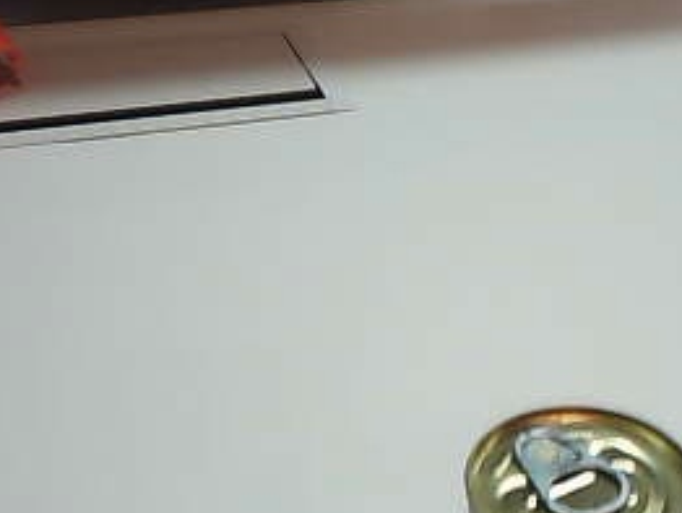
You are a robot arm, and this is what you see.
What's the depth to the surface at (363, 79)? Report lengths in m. Maybe 0.641 metres.
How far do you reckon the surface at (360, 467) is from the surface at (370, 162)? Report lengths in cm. Around 21.3 centimetres, point to point.
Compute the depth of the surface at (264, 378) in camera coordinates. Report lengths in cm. Around 42.1 centimetres.
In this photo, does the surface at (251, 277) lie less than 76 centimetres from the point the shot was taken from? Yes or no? Yes
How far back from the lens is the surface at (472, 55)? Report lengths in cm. Close to 66.9 centimetres.
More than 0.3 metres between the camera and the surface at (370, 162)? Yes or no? Yes
